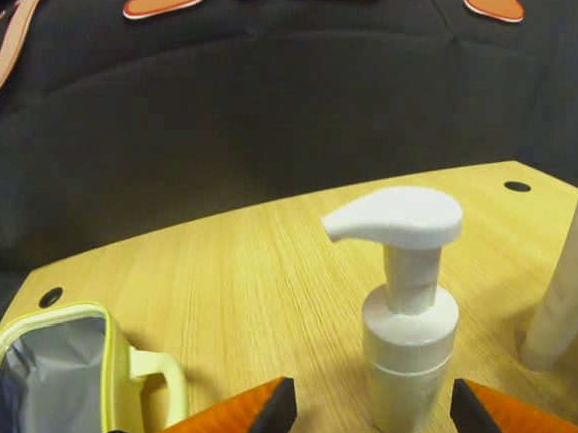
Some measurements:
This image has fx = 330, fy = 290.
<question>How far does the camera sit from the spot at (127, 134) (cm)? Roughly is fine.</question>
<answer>46</answer>
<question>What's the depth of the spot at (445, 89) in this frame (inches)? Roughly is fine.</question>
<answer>20</answer>
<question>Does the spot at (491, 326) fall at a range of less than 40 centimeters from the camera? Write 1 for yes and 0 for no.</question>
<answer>1</answer>
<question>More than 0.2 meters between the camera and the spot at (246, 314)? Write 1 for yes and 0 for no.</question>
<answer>1</answer>
